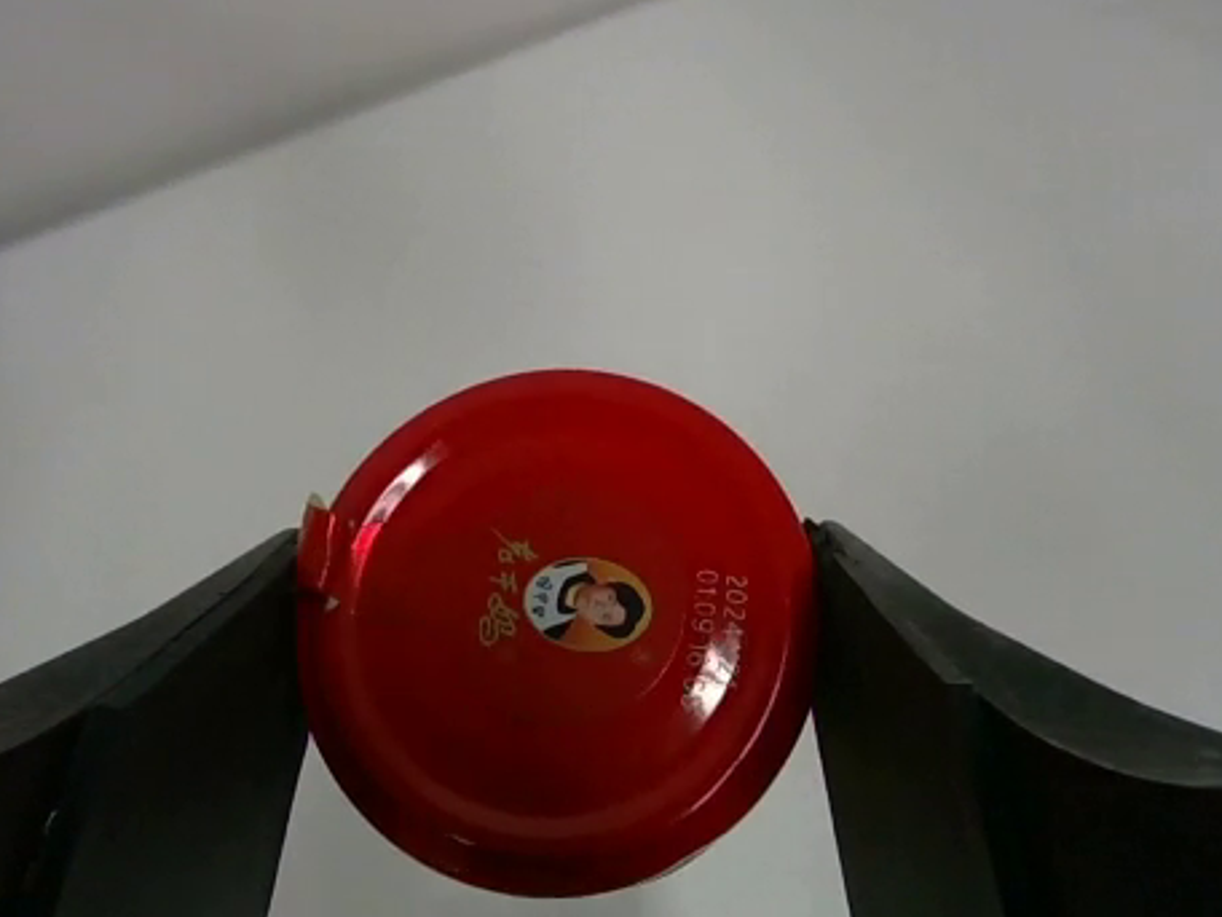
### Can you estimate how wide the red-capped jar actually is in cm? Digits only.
6

